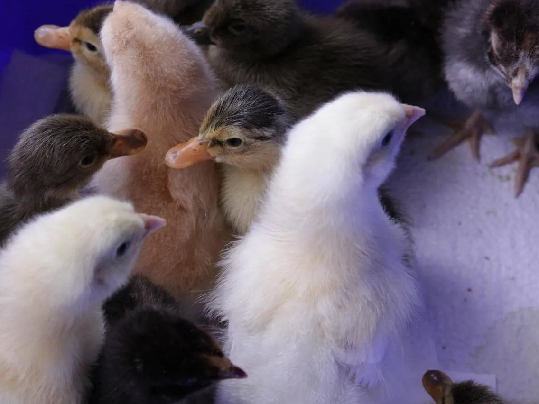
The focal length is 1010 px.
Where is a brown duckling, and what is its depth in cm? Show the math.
Pixel: (296, 48)
Edge pixels: (187, 27), (435, 91)
Apparent size = √((435 - 187)² + (91 - 27)²) = 256 px
Actual size ≈ 9.5 cm
Distance from the camera = focal length · actual size / apparent size = 1010 · 9.5 / 256 = 37.5 cm
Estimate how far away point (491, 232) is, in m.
0.402
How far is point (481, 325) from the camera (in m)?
0.379
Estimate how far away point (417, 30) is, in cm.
40.2
